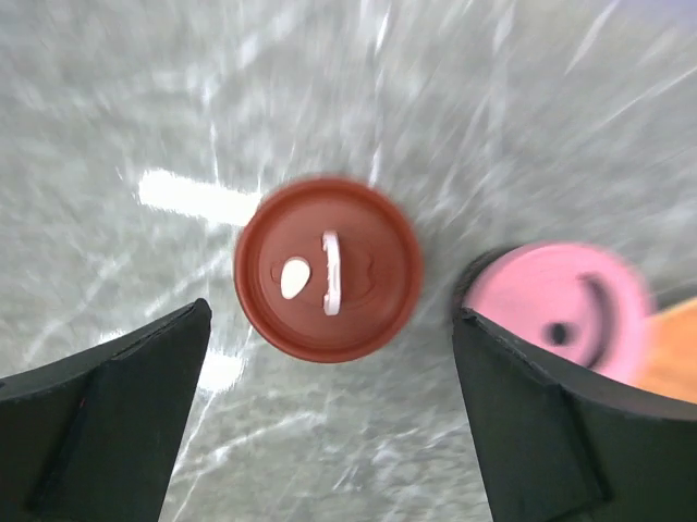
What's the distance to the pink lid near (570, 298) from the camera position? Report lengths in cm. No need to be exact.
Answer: approx. 29 cm
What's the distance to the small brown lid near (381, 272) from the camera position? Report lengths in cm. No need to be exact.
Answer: approx. 26 cm
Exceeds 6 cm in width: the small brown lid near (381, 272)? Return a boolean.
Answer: true
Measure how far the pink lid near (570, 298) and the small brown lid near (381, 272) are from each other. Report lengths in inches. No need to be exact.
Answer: approx. 5 in
